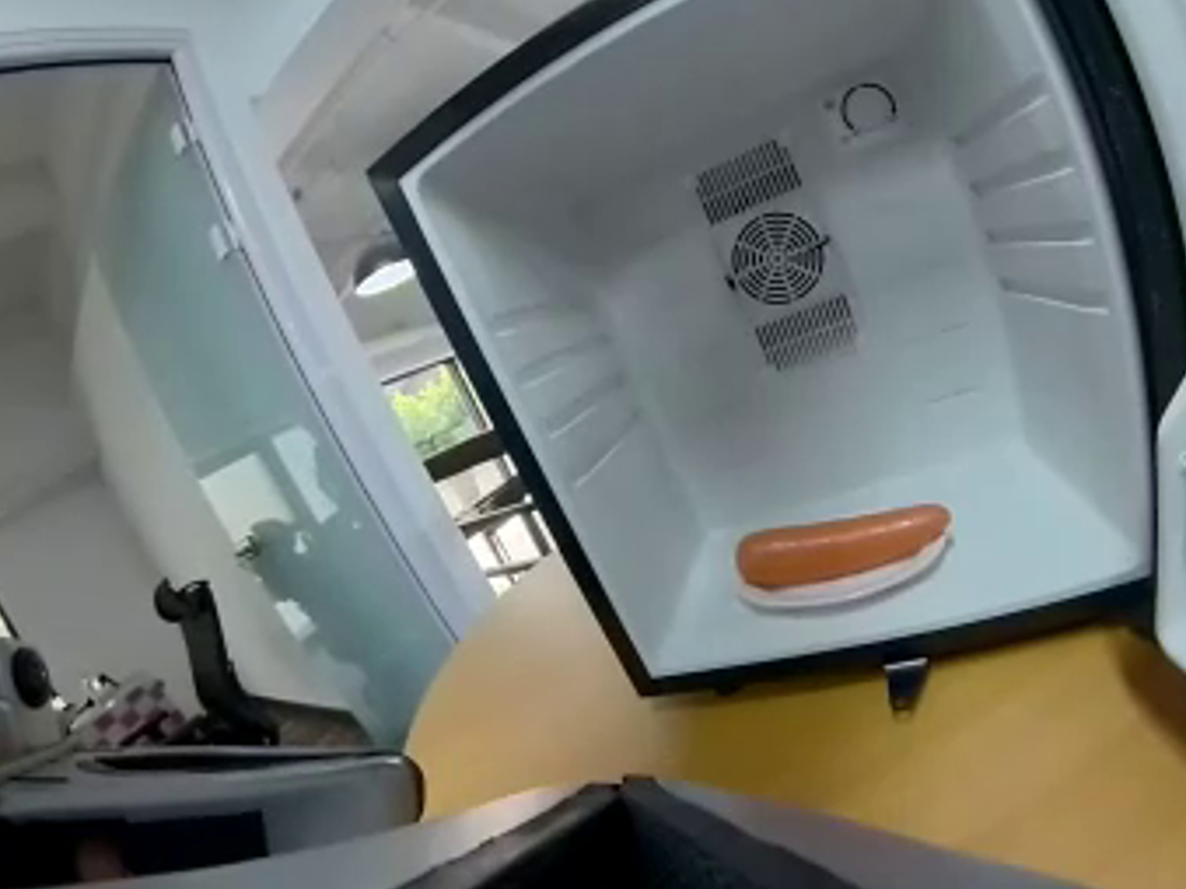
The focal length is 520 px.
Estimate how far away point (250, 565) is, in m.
1.811
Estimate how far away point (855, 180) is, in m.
0.386
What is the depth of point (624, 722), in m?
0.465
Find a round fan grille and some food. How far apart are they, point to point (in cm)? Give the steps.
Round fan grille: pixel (778, 257), depth ~ 43.7 cm
Food: pixel (792, 558), depth ~ 41.0 cm
Offset across the image ~ 26.8 cm
Depth offset = 43.7 - 41.0 = 2.7 cm
Distance = sqrt(offset across the image**2 + depth offset**2) = sqrt(26.8**2 + 2.7**2) = 26.9 cm
